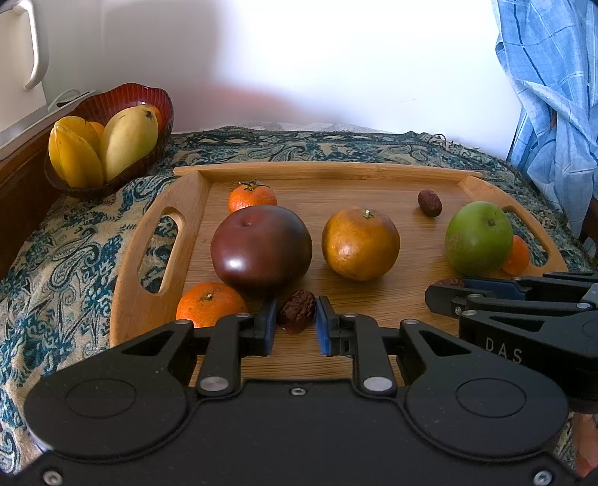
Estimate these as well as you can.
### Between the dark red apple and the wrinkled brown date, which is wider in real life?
dark red apple

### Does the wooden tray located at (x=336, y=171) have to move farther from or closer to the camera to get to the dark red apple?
closer

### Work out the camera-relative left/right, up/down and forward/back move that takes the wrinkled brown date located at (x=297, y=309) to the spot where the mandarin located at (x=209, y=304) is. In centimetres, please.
left by 4.5, up by 0.6, back by 1.7

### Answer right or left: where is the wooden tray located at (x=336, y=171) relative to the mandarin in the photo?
right

